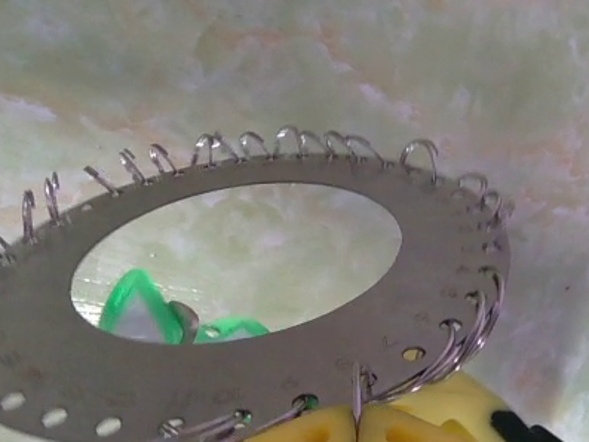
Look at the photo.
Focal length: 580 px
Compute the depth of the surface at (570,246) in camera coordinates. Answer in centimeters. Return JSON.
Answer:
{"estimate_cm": 39.8}
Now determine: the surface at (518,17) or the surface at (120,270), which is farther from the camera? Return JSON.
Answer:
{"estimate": "surface at (518,17)"}
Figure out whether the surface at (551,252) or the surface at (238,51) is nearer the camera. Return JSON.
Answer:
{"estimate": "surface at (238,51)"}
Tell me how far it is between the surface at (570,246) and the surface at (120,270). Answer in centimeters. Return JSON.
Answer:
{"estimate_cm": 30.2}
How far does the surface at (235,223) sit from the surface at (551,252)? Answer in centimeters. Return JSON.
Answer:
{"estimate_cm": 23.4}
